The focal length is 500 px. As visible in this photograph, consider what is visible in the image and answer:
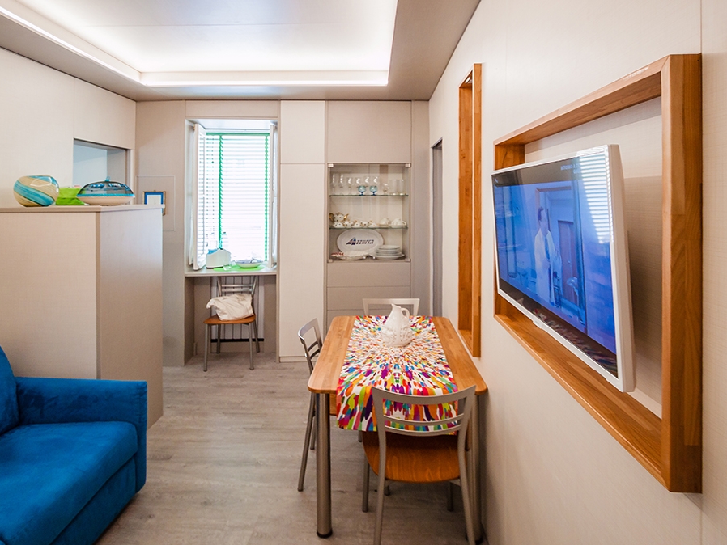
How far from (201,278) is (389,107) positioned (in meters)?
2.56

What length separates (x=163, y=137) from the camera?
4.72 metres

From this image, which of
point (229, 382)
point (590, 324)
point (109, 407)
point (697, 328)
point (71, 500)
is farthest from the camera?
point (229, 382)

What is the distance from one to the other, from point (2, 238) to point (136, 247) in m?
0.70

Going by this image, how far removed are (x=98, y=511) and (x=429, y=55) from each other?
3183 millimetres

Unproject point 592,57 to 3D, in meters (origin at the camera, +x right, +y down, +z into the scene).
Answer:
(0.53, -0.50, 1.14)

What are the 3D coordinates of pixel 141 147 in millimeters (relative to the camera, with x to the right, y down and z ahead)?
(-2127, -1197, 4739)

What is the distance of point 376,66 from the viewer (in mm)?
4181

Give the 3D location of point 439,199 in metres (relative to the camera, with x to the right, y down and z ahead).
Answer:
(0.69, -0.67, 4.51)

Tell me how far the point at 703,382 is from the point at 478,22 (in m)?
2.18

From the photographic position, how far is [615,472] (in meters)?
1.02

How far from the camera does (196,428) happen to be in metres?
3.39

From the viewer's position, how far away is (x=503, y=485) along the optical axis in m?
1.96

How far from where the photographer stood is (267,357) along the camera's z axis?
508 centimetres

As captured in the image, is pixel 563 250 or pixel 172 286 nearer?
pixel 563 250

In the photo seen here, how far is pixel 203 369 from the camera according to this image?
185 inches

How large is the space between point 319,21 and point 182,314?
2.96m

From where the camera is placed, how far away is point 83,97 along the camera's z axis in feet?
13.0

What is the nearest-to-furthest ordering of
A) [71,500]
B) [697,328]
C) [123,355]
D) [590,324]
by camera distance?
[697,328]
[590,324]
[71,500]
[123,355]

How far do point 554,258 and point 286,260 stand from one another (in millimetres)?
3752

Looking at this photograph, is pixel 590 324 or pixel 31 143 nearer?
pixel 590 324

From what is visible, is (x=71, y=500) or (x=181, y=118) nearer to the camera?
(x=71, y=500)

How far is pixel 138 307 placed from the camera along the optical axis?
325 cm
